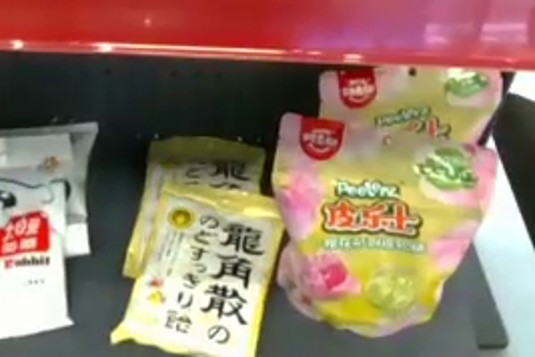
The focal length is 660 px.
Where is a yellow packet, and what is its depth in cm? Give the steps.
Pixel: (197, 303)
Opposite edges: (147, 258), (267, 289)
Size in pixels = √((267 − 147)² + (289 − 258)²) = 124 px
Real size ≈ 11.9 cm
Depth = focal length × real size / size in pixels = 660 × 11.9 / 124 = 63.3 cm
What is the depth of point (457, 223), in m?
0.522
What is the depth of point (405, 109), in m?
0.576
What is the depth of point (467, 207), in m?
0.513
